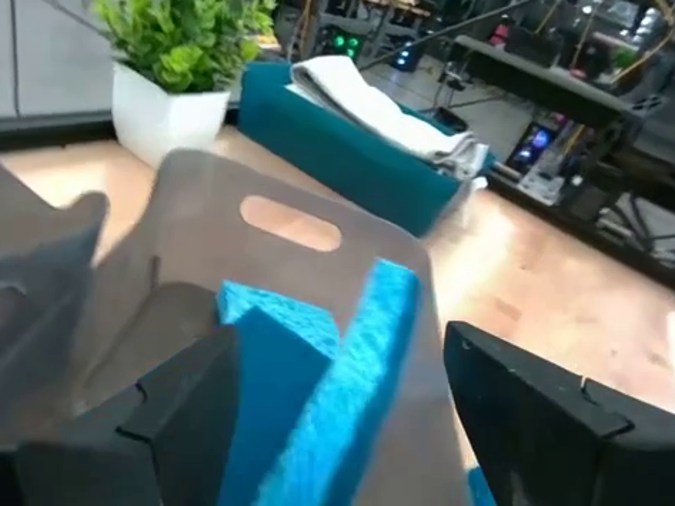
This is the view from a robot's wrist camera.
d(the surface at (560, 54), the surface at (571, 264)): 67.1 cm
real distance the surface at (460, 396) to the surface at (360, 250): 16.3 cm
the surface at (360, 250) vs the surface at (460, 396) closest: the surface at (460, 396)
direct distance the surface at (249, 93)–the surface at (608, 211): 50.3 cm
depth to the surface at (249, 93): 47.2 cm
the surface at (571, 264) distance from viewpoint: 54.7 cm
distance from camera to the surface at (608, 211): 65.4 cm
